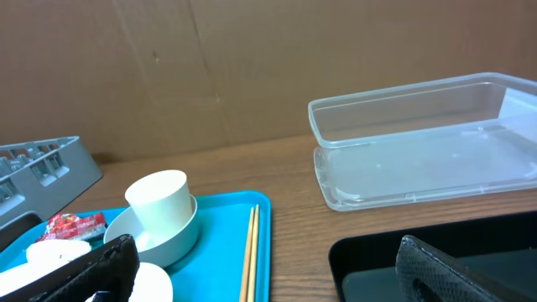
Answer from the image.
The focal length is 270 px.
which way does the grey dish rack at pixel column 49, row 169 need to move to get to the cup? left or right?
right
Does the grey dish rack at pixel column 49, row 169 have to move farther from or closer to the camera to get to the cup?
closer
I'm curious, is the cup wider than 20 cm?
No.
